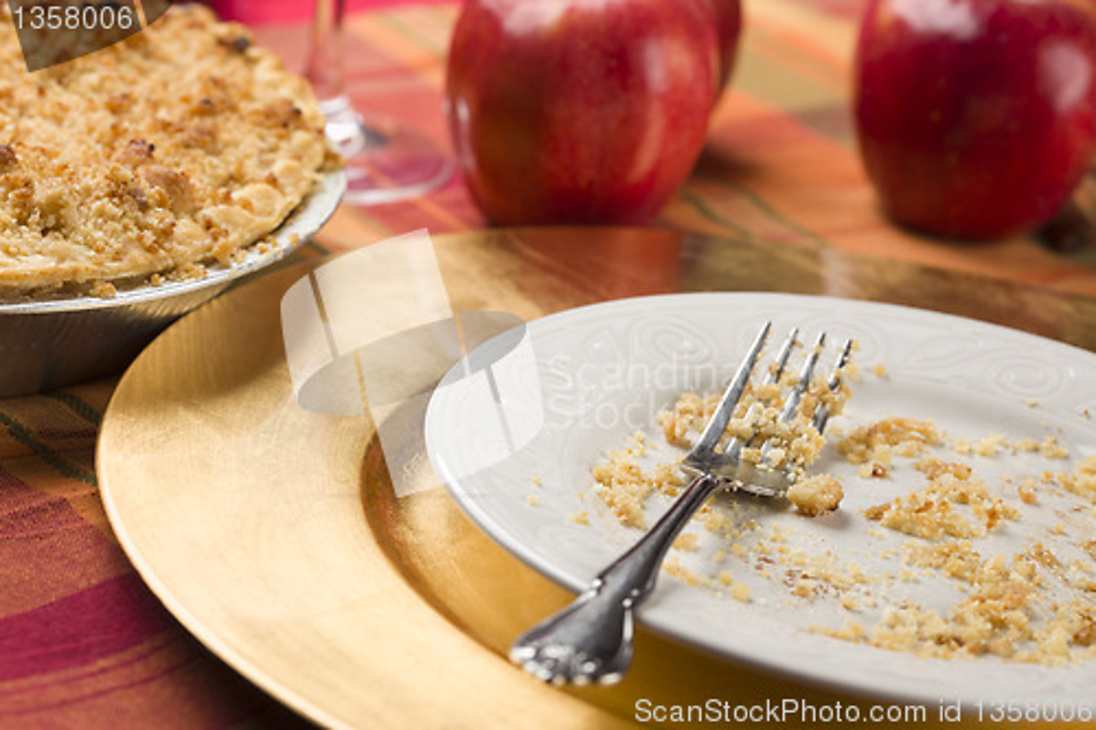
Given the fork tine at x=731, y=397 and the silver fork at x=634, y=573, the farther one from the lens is the fork tine.
